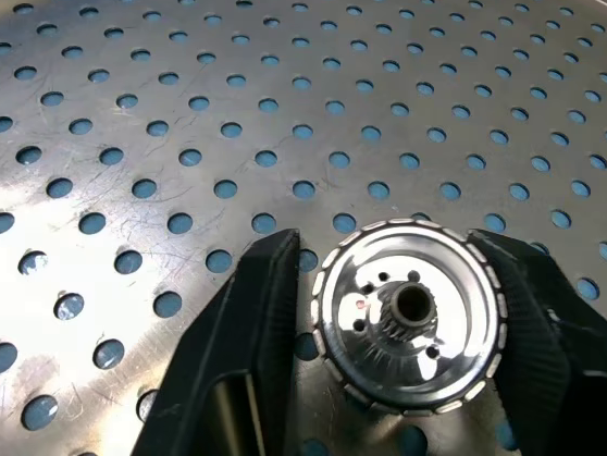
**Would you say the ribbed silver roller at (x=409, y=303) is wider than 2 cm?**
yes

**I want to know how far the ribbed silver roller at (x=409, y=303) is from the camera. Reply in plain English.**
9 cm, roughly.

